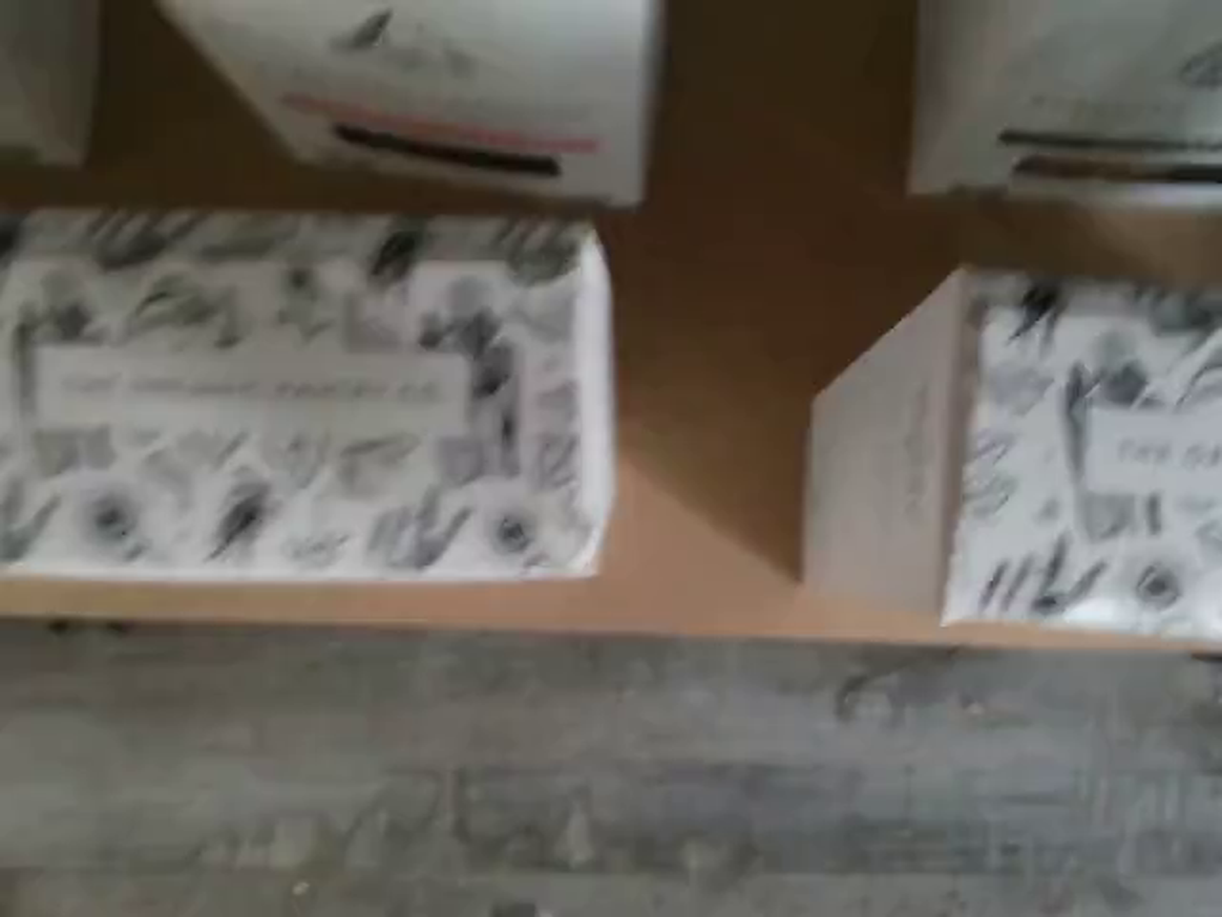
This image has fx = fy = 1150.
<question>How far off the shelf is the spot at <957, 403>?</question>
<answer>18.3 cm.</answer>
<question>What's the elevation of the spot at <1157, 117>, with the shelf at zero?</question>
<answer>7.8 cm.</answer>
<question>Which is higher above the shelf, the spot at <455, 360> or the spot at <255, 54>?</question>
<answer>The spot at <455, 360>.</answer>
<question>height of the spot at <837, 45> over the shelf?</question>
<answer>0.0 cm.</answer>
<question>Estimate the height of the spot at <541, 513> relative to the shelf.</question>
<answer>18.5 cm.</answer>
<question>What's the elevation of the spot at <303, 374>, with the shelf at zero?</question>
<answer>18.7 cm.</answer>
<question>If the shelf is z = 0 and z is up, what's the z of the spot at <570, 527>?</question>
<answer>18.4 cm.</answer>
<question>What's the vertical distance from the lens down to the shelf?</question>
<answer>38.8 cm.</answer>
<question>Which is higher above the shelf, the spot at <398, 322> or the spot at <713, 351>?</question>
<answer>The spot at <398, 322>.</answer>
